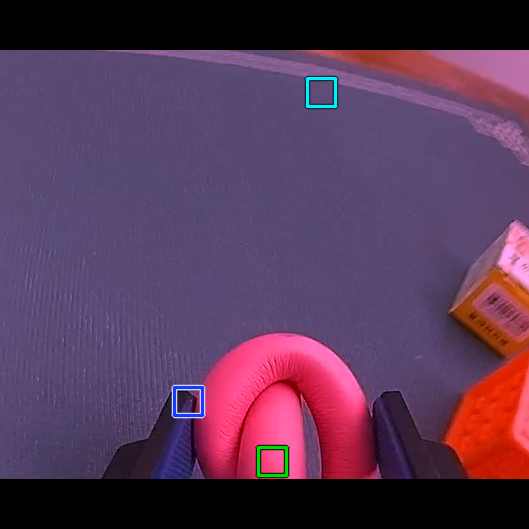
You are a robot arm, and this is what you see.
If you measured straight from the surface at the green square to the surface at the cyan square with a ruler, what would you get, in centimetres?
32.5 centimeters

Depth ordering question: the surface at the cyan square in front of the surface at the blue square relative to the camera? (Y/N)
N

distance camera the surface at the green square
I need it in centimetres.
10.0 centimeters

